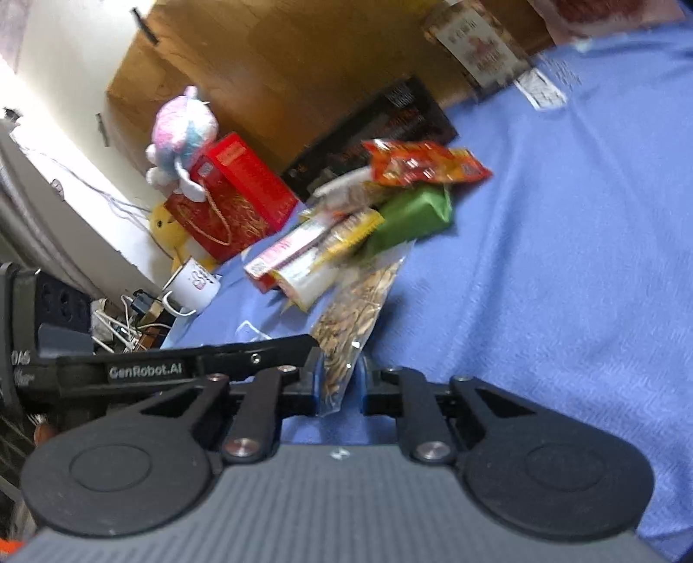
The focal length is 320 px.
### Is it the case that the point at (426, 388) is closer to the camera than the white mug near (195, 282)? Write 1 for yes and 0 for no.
1

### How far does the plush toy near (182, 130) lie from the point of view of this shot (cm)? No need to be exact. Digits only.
46

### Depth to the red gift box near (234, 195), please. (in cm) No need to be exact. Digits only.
53

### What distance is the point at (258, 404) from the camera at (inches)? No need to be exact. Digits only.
3

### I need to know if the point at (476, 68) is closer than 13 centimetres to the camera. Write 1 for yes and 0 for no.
0

